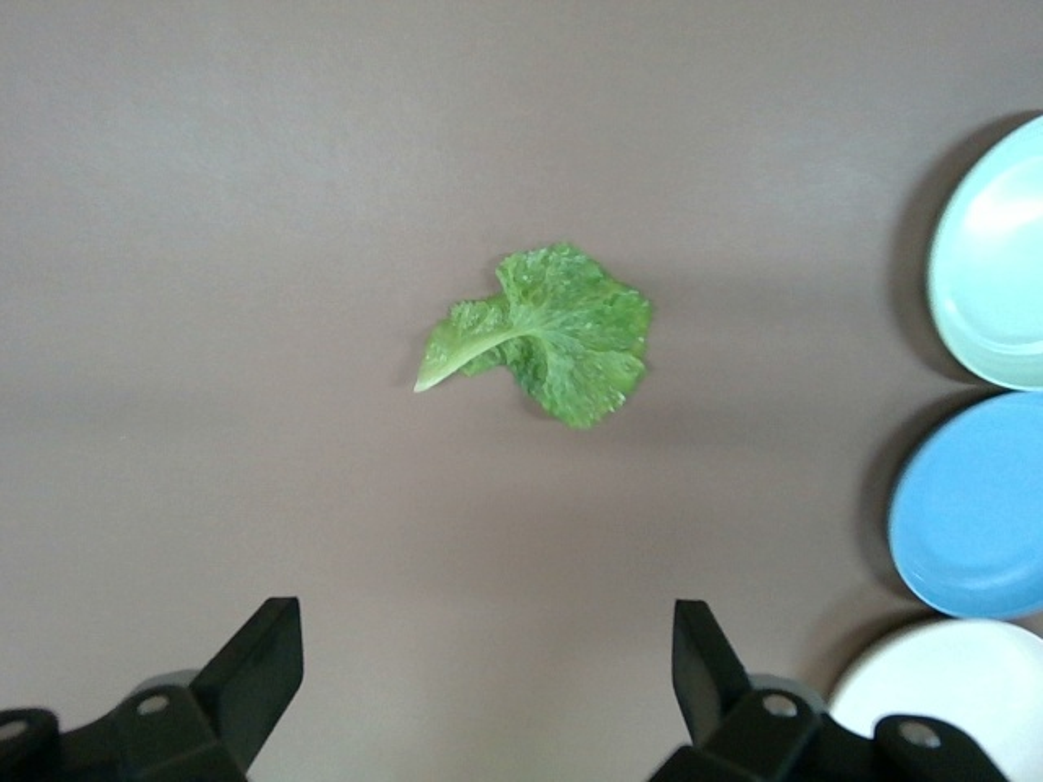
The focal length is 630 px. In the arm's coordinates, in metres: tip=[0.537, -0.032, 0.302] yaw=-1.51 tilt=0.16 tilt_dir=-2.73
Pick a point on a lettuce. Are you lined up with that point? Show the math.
Lettuce: pixel (566, 326)
Going straight down, the gripper lands at: (488, 382)
Error right in the image: about 0.056 m
Error up in the image: about 0.043 m
Image right, in the arm's axes = (cos(yaw), sin(yaw)) = (cos(-1.51), sin(-1.51)) = (0.061, -0.998)
Image up, in the arm's axes = (-sin(yaw), cos(yaw)) = (0.998, 0.061)
Move = error right * image right + error up * image up = 0.056 * (0.061, -0.998) + 0.043 * (0.998, 0.061) = (0.046, -0.053) m
Goal = tip + move = (0.537, -0.032) + (0.046, -0.053) = (0.583, -0.085) m
Distance to move = sqrt(0.046^2 + (-0.053)^2) = 0.070 m
Lined up (within 0.02 m)? 0.070 >= 0.02, so no
